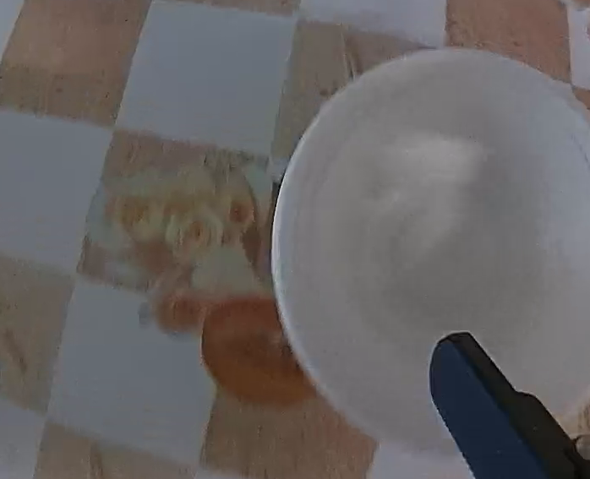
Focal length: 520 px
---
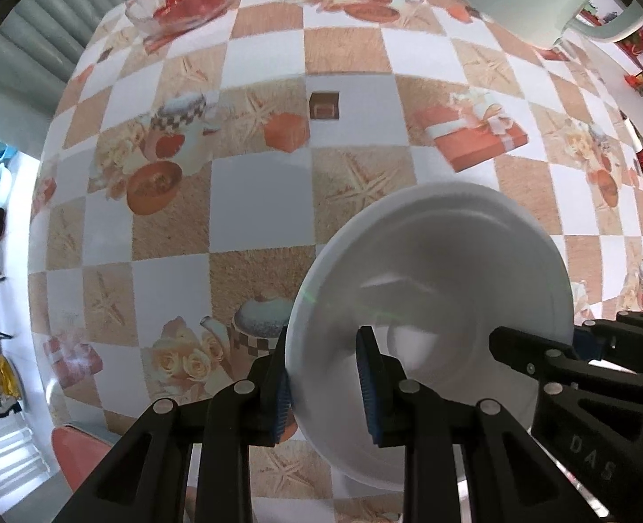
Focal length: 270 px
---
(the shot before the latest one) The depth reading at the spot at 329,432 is 188 mm.
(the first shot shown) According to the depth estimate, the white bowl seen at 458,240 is 197 mm from the camera.
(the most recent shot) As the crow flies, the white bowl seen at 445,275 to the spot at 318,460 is 148 mm.
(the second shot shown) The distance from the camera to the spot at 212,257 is 163 mm.
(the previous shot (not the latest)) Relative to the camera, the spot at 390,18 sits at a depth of 208 mm.
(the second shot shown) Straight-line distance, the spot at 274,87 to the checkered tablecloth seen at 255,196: 89 mm.
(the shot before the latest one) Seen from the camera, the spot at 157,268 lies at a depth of 193 mm.
